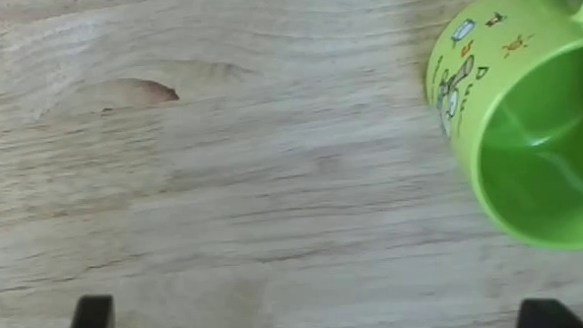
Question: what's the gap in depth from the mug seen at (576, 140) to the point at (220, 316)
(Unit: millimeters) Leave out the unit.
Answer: 63

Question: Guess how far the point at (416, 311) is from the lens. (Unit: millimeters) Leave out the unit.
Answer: 437

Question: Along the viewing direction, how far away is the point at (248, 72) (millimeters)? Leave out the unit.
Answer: 374

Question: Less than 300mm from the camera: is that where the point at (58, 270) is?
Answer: no

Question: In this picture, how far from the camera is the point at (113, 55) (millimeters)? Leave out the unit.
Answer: 367

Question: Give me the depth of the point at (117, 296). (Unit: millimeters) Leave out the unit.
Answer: 428

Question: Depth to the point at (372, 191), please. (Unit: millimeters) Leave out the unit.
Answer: 404

